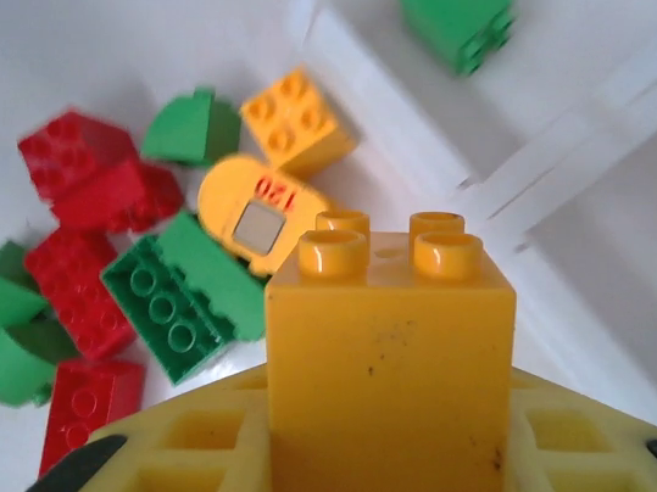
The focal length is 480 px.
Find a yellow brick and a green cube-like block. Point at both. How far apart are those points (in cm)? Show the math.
Yellow brick: at (291, 122), depth ≈ 19.5 cm
Green cube-like block: at (16, 300), depth ≈ 23.0 cm
Gap in the image plane ≈ 16.1 cm
Depth gap = 23.0 - 19.5 = 3.5 cm
Total distance = √(gap in the image plane² + depth gap²) = √(16.1² + 3.5²) = 16.5 cm
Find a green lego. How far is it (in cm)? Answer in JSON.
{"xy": [455, 4], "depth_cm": 19.2}
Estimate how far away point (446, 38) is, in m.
0.193
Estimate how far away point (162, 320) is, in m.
0.214
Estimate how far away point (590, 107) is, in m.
0.137
